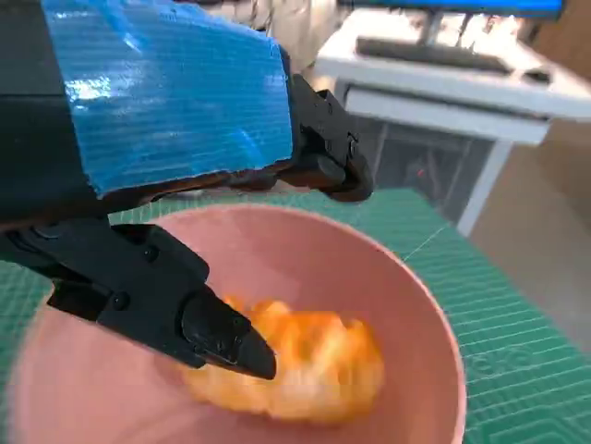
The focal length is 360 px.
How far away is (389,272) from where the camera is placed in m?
0.23

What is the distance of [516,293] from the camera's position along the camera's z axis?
34.9cm

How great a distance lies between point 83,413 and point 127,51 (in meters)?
0.17

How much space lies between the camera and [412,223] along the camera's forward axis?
435mm

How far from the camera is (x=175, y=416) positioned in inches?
7.89

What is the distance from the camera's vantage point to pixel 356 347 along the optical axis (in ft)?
0.70

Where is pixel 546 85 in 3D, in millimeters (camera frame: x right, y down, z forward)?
(653, -359, 929)

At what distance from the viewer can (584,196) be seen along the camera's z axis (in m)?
1.97

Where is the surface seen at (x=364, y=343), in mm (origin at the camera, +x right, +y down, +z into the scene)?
(42, 72, 218)

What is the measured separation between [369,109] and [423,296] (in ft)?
2.97

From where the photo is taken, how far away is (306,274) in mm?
266

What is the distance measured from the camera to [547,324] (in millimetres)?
319

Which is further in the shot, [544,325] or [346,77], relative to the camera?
[346,77]

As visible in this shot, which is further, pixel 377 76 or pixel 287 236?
pixel 377 76

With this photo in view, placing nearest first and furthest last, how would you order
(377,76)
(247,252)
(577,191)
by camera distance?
(247,252) < (377,76) < (577,191)

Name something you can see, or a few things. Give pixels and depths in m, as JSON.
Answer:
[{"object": "bowl", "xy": [433, 324], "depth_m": 0.196}, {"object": "bread", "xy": [314, 360], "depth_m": 0.198}]

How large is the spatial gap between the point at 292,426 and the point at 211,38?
0.21m

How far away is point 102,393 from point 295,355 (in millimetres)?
97
